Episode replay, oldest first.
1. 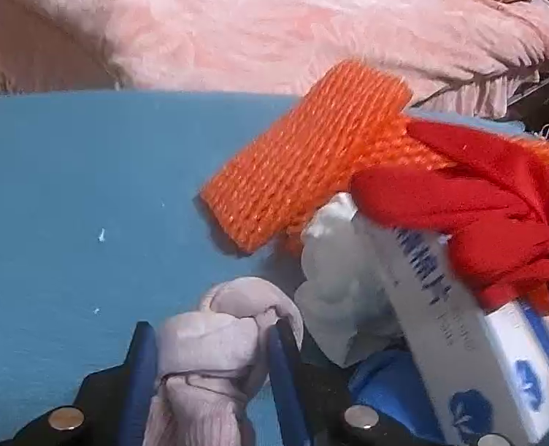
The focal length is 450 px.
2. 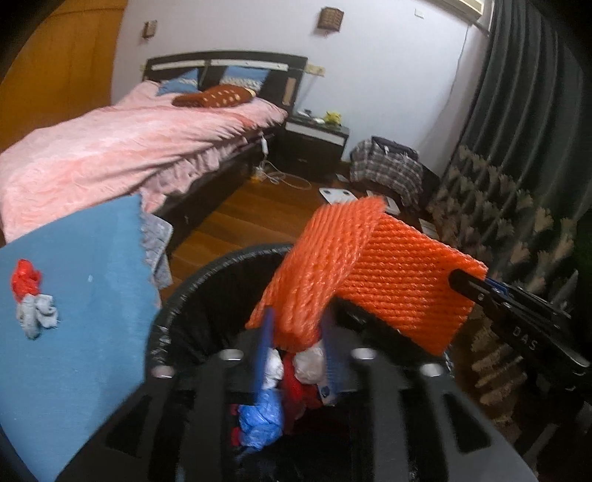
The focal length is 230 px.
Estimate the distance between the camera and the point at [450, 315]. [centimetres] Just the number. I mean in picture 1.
13.5
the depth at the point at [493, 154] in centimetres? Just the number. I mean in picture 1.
16.2
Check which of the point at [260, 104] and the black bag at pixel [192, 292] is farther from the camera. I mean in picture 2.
point at [260, 104]
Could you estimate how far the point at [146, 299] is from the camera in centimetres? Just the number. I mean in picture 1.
21.5
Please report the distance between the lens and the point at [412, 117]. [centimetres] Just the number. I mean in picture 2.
151.5
